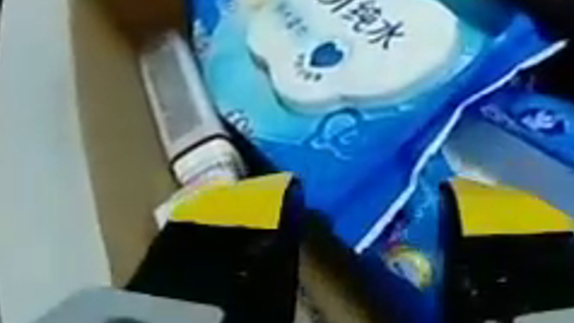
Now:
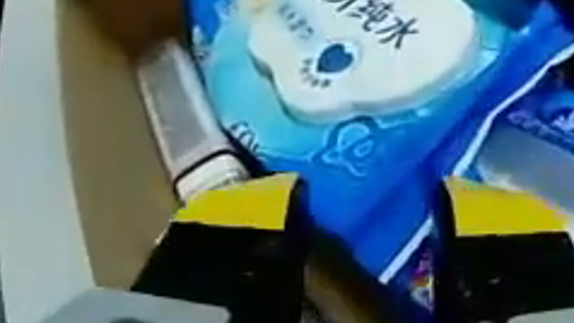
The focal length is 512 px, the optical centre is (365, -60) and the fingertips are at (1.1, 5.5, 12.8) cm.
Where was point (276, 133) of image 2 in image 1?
[269, 120]
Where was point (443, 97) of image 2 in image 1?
[424, 95]
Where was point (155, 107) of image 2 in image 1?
[155, 92]
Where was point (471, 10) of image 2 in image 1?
[454, 17]
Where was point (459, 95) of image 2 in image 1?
[437, 93]
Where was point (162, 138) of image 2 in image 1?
[161, 122]
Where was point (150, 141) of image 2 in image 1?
[150, 123]
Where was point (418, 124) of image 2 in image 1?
[399, 117]
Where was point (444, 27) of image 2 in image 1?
[429, 32]
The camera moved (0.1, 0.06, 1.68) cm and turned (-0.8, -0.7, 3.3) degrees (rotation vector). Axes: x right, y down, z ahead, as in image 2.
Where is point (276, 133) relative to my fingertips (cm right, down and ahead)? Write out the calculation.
Same point in image 1: (269, 120)
Lens distortion: large, but it mostly cancels out here
Corrected for the turn = (269, 120) rotated by (0.8, 0.7, -3.3) degrees = (286, 117)
Disparity in y = 117 − 133 = -16 px
Pixels from centre = 117 − (-60) = 177 px
Depth = (focal length × move down − pixels from centre × move ahead) ÷ disparity = (512 × 0.06 − 177 × 1.68) ÷ (-16) = (30.72 − 297.36) ÷ (-16) = -266.64 ÷ (-16) = 16.7 cm
Right of the camera ≈ -3.1 cm
Down from the camera ≈ 6.7 cm
From the fingertips = (right, down, depth) − fingertips = (-3.1, 6.7, 16.7) − (1.1, 5.5, 12.8) = (-4.2, 1.2, 3.9) cm
Is that point where the fingertips would close? no
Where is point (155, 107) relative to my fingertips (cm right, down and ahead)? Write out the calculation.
Same point in image 1: (155, 92)
Lens distortion: too large to triangulate
Estimated depth ≈ 20.0 cm
Right of the camera ≈ -9.1 cm
Down from the camera ≈ 7.2 cm
From the fingertips = (right, down, depth) − fingertips = (-9.1, 7.2, 20.0) − (1.1, 5.5, 12.8) = (-10.2, 1.7, 7.2) cm
Is that point where the fingertips would close? no
